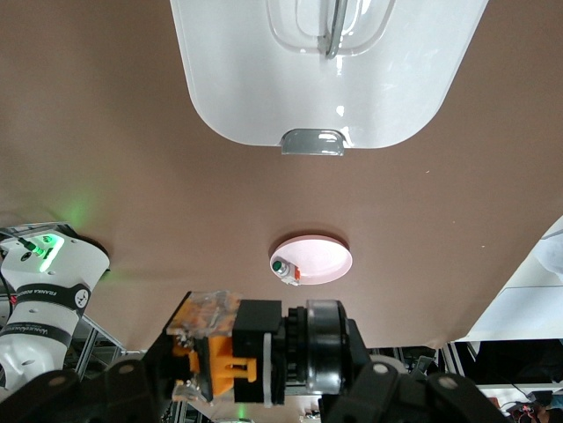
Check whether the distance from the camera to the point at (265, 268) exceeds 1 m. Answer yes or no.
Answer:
No
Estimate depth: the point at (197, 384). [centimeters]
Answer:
12.0 cm
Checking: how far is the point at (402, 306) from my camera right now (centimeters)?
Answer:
96.1 cm
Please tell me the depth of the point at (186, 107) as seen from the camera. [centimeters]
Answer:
48.4 cm
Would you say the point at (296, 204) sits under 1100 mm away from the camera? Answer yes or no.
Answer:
Yes
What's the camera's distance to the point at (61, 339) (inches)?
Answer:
24.6 in
